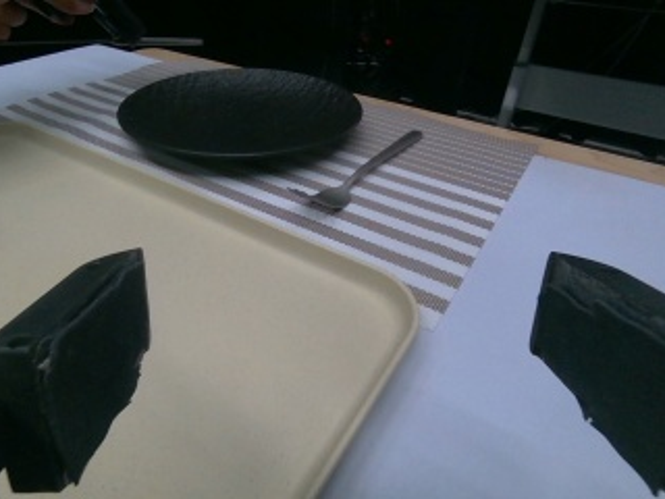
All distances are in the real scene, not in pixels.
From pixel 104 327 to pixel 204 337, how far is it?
14.2 centimetres

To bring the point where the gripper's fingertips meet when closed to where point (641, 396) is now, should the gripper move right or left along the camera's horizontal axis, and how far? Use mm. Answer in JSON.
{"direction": "right", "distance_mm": 46}

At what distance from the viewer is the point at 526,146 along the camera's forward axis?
0.420 m

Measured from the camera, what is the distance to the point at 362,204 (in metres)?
0.313

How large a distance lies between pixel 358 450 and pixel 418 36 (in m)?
1.811

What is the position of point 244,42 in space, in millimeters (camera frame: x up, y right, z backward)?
(699, -300, -1501)

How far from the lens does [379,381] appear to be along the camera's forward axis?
0.600 ft

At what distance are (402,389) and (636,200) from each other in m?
0.260

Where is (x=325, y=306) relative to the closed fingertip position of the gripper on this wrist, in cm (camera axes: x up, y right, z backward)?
(-2.2, -0.3, -11.5)

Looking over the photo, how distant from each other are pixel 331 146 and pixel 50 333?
1.125 ft

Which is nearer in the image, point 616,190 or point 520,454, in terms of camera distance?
point 520,454

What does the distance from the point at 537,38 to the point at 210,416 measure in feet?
5.601

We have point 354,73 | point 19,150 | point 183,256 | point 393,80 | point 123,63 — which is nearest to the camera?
point 183,256

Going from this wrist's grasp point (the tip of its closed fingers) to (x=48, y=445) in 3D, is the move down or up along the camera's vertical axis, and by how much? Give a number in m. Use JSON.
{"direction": "down", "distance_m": 0.020}

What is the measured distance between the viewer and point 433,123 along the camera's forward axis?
448 millimetres

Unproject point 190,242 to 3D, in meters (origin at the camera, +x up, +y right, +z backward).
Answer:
(0.004, -0.084, -0.261)

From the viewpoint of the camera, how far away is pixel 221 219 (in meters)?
0.274

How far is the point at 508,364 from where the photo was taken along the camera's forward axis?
8.36 inches

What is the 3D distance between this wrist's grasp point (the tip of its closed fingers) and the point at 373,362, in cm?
10.2

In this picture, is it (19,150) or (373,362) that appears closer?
(373,362)

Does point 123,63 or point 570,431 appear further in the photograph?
point 123,63

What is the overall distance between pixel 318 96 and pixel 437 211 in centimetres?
18.7

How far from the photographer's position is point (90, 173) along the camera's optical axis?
31.4 centimetres

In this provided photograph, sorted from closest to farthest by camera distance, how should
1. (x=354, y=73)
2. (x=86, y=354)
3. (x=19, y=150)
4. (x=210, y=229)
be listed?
(x=86, y=354), (x=210, y=229), (x=19, y=150), (x=354, y=73)

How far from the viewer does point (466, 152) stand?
1.291 ft

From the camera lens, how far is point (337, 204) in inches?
12.11

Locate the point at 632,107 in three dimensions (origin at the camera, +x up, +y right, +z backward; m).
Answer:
(0.445, 0.932, -1.484)
